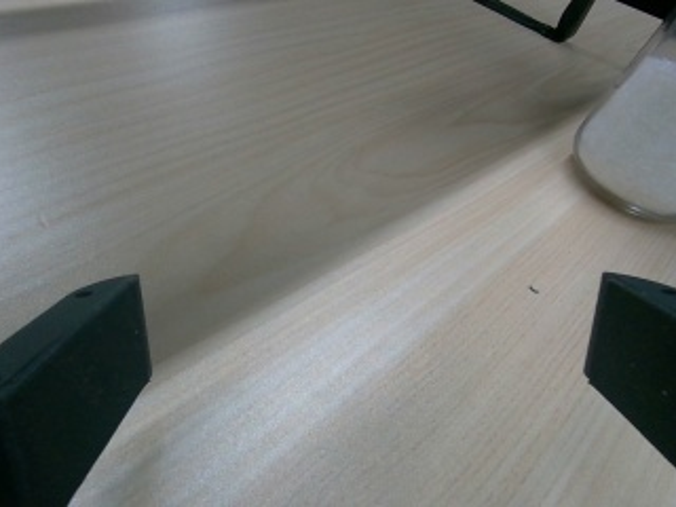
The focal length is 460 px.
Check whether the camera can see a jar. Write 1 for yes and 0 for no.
1
